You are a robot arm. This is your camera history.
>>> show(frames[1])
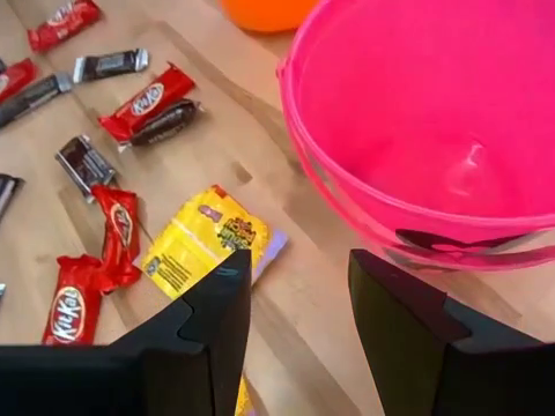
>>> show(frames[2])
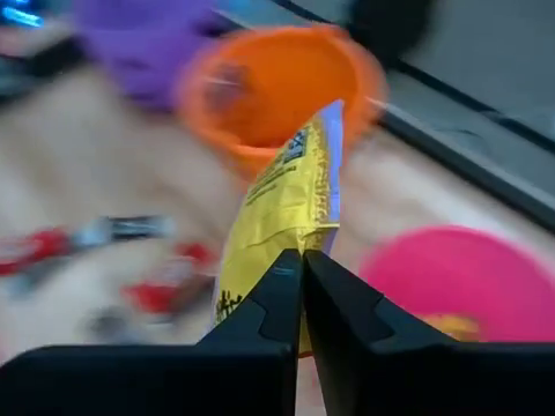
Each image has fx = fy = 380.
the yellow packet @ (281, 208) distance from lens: 4.4 inches
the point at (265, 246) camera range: 4.4 inches
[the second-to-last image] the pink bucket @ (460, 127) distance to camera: 9.8 inches
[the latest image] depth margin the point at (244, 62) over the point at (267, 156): 4.1 inches
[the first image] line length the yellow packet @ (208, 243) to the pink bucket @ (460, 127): 7.2 inches
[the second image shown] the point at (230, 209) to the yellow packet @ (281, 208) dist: 12.2 inches
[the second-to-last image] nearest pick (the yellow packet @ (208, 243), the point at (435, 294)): the point at (435, 294)
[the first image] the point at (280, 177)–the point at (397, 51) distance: 4.4 inches
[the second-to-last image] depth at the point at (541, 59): 7.3 inches
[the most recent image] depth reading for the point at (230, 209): 16.4 inches
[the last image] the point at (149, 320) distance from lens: 13.9 inches
